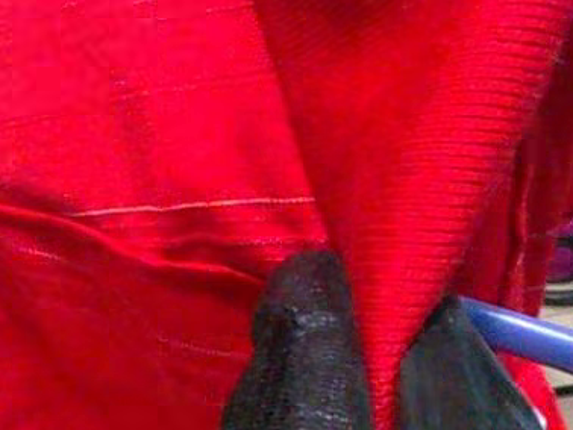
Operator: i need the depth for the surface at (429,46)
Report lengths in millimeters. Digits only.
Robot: 71
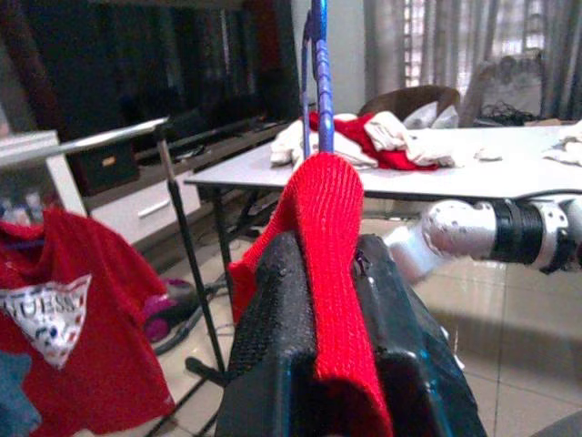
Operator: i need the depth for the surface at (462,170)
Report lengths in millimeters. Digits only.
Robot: 875
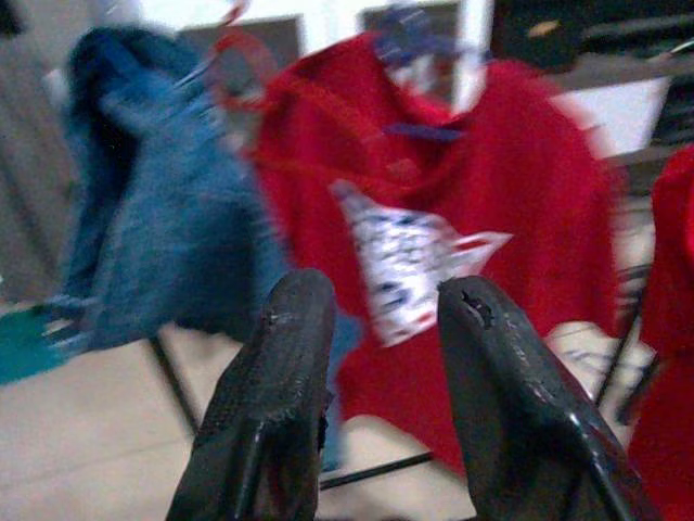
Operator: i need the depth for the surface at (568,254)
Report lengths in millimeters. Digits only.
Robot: 381
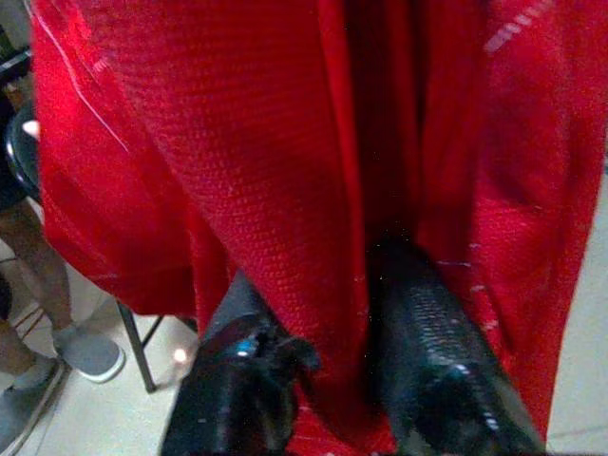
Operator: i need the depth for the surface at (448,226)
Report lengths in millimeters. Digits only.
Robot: 81
